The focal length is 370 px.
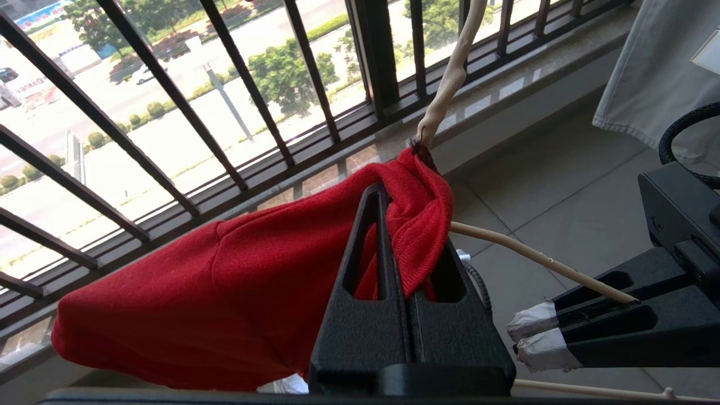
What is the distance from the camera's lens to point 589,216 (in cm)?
103.8

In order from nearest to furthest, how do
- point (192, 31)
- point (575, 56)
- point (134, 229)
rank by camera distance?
1. point (192, 31)
2. point (134, 229)
3. point (575, 56)

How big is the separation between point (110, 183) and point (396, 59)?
0.695 m

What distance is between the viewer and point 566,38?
1058 mm

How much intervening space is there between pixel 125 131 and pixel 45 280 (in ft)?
1.428

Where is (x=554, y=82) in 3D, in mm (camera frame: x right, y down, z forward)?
(571, -372, 1059)

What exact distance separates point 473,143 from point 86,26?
3.024 feet

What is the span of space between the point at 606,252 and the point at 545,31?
0.635m

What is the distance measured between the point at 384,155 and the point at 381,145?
3.8 centimetres

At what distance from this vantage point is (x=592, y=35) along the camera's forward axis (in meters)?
1.048

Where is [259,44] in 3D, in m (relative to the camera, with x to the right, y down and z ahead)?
(-0.191, -0.316, 0.691)

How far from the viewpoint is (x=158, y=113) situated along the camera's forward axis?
0.692 metres

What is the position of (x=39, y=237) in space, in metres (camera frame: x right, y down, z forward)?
(-0.629, 0.053, 0.712)

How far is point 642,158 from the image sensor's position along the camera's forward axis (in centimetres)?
109.9

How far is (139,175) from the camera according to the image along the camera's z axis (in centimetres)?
77.2

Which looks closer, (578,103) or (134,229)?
(134,229)

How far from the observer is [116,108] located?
0.647m

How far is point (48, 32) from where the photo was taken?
530 mm

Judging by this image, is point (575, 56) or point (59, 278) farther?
point (575, 56)

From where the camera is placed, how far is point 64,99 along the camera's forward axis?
1.967 feet

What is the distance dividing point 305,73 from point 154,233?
510 millimetres

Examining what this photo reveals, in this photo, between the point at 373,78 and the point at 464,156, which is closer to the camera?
the point at 373,78

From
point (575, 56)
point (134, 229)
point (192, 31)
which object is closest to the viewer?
point (192, 31)
